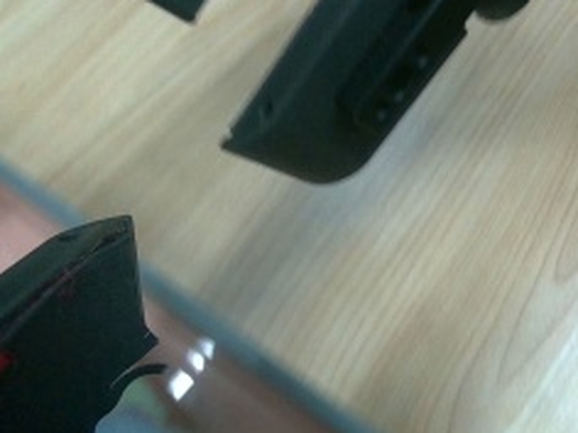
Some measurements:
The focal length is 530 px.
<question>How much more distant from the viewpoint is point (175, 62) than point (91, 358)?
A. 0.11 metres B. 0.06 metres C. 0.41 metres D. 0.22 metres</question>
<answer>D.</answer>
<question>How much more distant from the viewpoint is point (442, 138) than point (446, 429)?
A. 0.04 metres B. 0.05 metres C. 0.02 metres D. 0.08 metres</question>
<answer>B.</answer>
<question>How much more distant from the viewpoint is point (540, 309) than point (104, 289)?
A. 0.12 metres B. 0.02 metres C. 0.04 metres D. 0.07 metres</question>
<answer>A.</answer>
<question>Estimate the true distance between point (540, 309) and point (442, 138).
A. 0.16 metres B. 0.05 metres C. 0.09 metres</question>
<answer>C.</answer>
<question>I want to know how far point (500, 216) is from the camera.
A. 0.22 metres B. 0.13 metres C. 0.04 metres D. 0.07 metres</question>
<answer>A.</answer>
